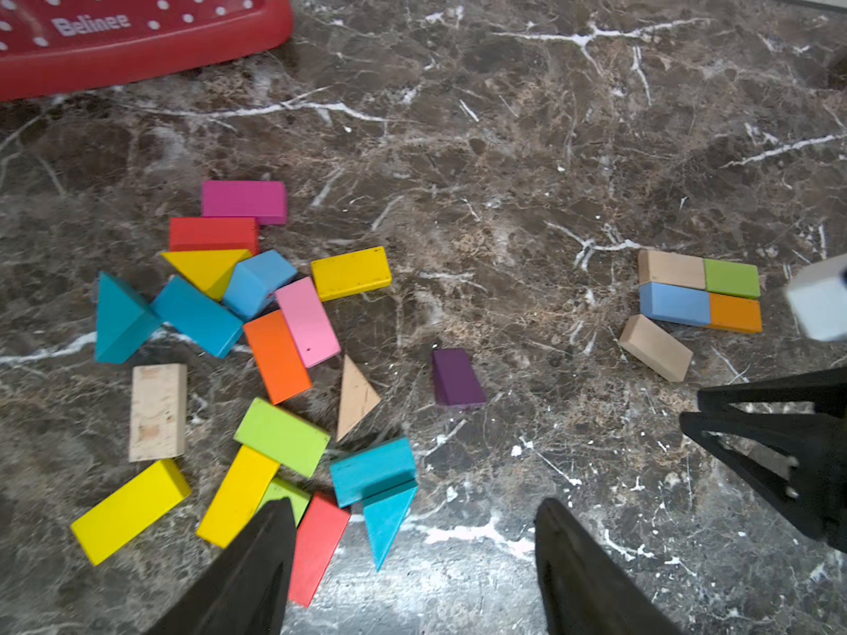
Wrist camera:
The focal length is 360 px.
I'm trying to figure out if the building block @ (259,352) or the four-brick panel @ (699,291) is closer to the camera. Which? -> The closer one is the building block.
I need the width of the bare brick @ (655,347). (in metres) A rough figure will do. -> Best guess: 0.03 metres.
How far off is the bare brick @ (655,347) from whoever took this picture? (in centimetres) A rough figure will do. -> Around 32 centimetres.
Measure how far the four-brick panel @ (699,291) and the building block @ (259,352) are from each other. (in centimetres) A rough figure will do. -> ~39 centimetres
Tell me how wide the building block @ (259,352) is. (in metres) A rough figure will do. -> 0.03 metres
